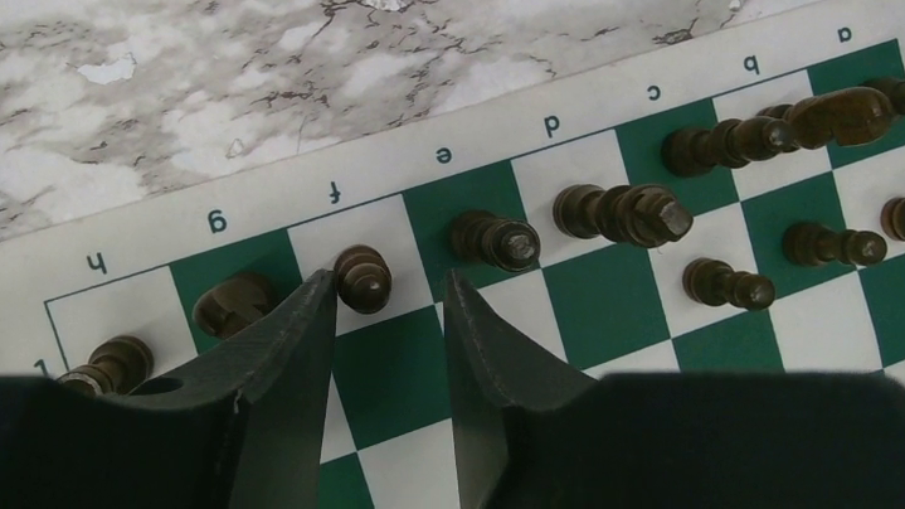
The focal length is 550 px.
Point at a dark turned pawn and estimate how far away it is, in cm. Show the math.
Position in the image: (715, 285)
Edge pixels: (683, 273), (772, 302)
Size in the image = sqrt((772 - 683)^2 + (302 - 273)^2) = 94 px
True size: about 2.8 cm
Distance = focal length * true size / size in the image = 550 * 2.8 / 94 = 16.4 cm
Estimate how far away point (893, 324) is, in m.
0.193
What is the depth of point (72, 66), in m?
0.162
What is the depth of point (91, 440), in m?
0.038
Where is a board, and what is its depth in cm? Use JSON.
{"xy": [105, 276], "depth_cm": 16.3}
